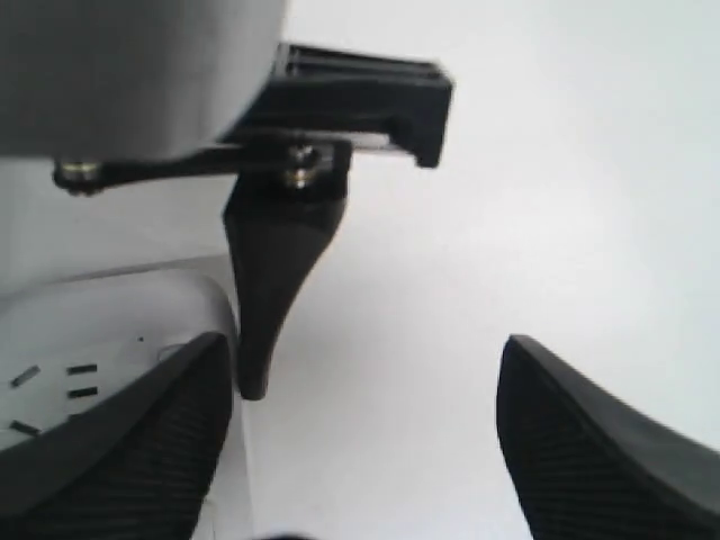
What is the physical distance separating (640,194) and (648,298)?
0.044m

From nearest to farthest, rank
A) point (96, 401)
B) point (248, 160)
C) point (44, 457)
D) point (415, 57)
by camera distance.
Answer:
point (44, 457) < point (248, 160) < point (96, 401) < point (415, 57)

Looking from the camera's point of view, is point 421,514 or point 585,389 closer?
point 585,389

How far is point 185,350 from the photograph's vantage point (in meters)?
0.105

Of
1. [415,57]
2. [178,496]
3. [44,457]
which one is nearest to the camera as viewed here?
[44,457]

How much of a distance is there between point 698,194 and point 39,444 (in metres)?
0.243

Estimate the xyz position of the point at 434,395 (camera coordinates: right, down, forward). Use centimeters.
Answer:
(2.6, 5.0, 19.0)

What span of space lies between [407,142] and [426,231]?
0.088 m

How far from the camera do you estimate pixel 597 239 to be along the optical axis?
0.217 metres

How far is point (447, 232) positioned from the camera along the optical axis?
210mm

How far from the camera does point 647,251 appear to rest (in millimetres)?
218

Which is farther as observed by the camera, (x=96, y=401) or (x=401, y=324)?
(x=401, y=324)

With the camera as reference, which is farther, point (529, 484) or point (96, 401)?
point (96, 401)

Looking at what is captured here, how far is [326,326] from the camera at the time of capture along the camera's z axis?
19.3cm

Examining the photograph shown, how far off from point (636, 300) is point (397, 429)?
10.3cm

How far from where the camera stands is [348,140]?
126 millimetres

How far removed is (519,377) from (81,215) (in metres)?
0.158

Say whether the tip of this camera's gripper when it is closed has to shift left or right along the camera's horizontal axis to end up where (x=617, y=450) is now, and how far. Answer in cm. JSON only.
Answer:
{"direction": "right", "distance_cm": 3.2}

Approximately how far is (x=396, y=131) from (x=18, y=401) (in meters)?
0.121

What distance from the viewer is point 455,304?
20.1 cm

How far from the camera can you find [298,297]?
0.195 m

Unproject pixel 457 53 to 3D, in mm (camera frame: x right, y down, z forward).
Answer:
(42, -83, 237)

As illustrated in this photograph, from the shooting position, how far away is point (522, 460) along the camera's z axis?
4.15 inches

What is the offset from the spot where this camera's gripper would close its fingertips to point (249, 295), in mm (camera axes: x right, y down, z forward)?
(-27, -23, 8)

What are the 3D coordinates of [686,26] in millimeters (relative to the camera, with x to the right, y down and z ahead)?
(150, -102, 257)

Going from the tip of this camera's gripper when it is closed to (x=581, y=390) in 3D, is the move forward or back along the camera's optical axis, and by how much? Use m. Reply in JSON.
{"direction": "back", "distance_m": 0.029}

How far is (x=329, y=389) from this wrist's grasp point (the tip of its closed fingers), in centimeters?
6.9
